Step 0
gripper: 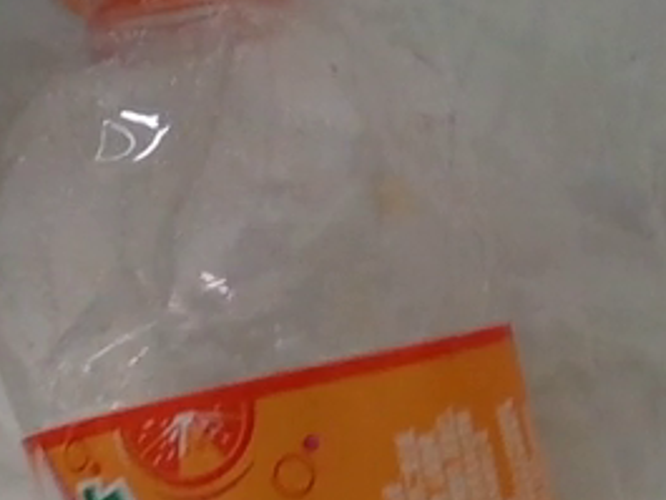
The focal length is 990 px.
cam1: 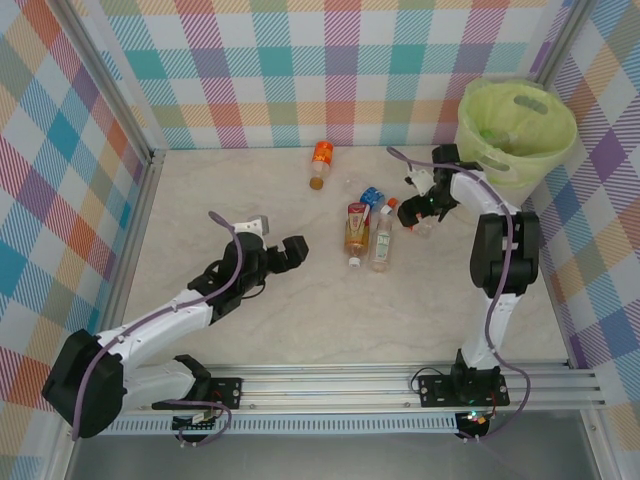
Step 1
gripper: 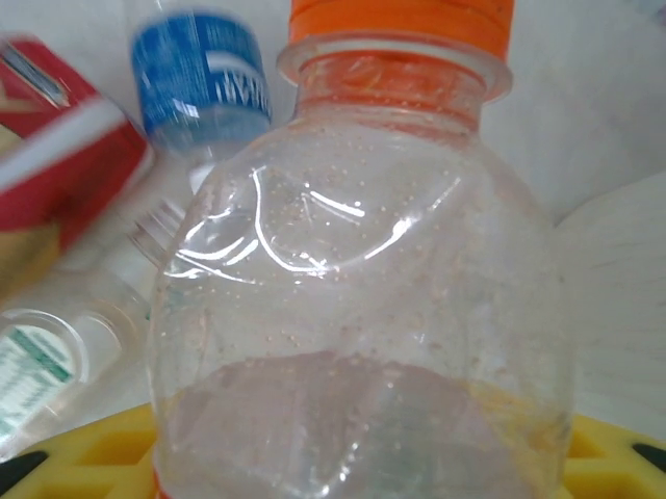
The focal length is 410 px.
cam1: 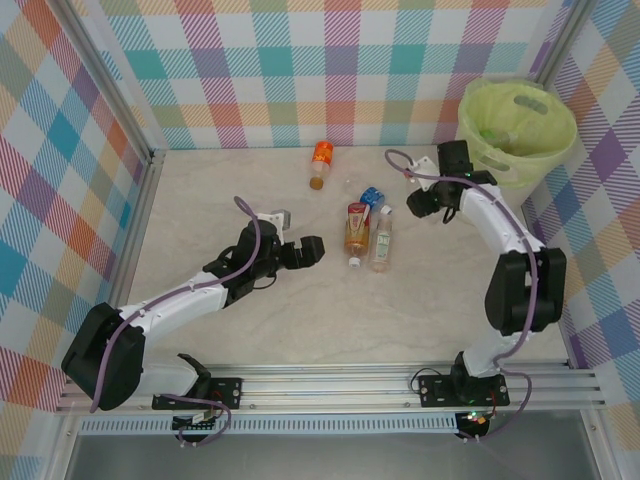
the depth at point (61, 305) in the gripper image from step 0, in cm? 10.5 centimeters.
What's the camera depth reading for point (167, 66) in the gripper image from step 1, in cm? 17.8 centimeters.
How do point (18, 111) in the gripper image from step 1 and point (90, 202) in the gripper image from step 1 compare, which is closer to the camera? Point (18, 111) in the gripper image from step 1.
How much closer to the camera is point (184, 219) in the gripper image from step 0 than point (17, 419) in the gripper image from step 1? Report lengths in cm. 5.3 centimeters.
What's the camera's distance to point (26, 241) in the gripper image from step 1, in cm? 17.6 centimeters.
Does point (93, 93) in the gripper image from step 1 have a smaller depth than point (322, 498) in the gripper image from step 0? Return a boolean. False
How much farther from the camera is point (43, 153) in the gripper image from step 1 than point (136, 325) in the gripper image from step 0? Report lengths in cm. 6.1 centimeters.
